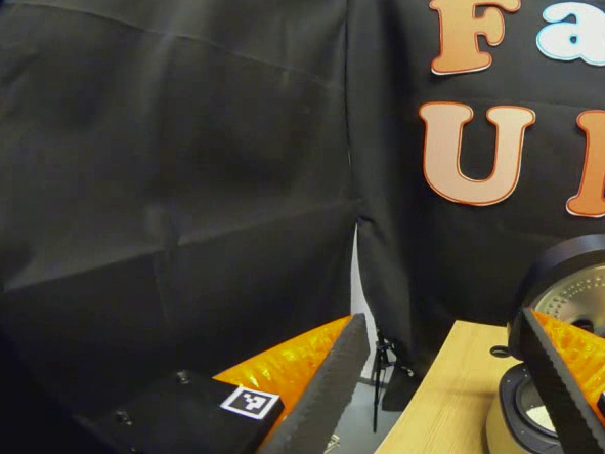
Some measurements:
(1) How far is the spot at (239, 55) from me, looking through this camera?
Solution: Approximately 60.4 cm.
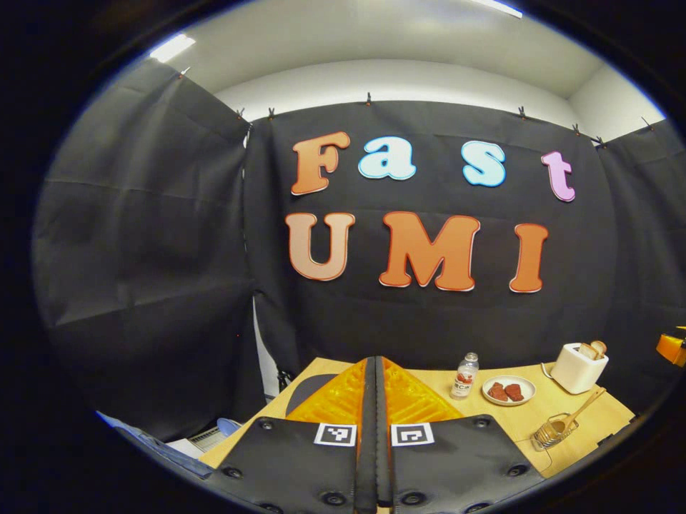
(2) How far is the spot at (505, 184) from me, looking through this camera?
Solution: Approximately 69.5 cm.
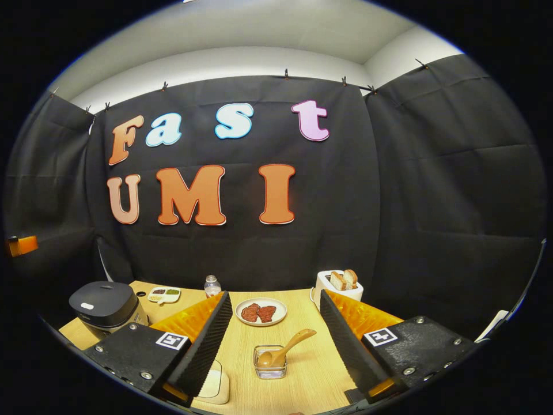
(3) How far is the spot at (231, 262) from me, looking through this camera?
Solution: Approximately 84.6 cm.
